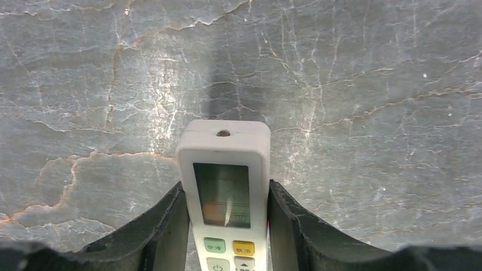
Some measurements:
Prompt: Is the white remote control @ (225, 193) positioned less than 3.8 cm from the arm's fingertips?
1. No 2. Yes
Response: 2. Yes

